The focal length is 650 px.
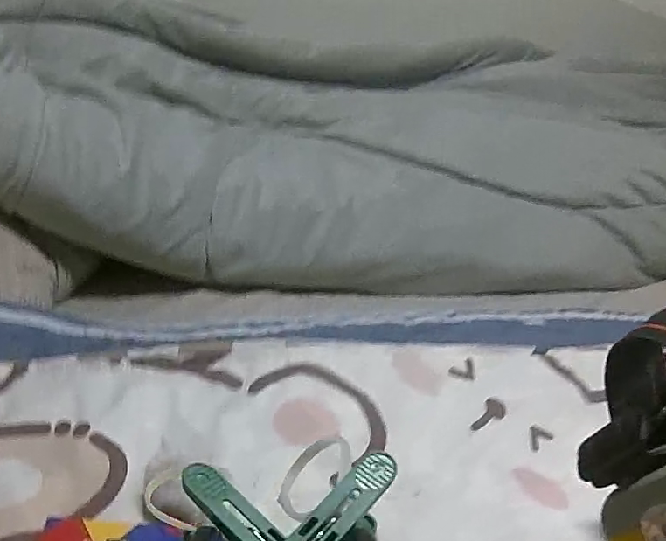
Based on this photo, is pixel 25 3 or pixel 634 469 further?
pixel 25 3

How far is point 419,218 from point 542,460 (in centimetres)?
32.5

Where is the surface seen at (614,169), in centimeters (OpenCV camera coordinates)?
(37.2, -14.5, 80.7)

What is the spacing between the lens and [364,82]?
3.176ft

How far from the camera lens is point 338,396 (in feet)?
1.54

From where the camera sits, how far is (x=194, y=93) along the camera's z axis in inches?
29.46

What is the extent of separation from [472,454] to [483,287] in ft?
1.01

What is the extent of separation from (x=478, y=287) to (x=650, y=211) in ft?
0.97

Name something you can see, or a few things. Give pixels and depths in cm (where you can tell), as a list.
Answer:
- grey duvet [330, 173]: 71.4 cm
- green clothespin [294, 540]

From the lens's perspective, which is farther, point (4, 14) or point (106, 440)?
point (4, 14)

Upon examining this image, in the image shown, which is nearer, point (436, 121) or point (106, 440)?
point (106, 440)

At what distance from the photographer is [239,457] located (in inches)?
16.39

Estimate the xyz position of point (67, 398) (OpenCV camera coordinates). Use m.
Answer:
(-0.192, 0.088, 0.438)

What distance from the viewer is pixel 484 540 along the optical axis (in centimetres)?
37.6

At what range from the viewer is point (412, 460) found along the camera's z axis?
0.43m

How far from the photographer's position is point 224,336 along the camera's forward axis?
0.56 m

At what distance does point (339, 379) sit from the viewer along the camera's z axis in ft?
1.58

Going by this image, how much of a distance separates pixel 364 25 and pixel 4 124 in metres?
0.77
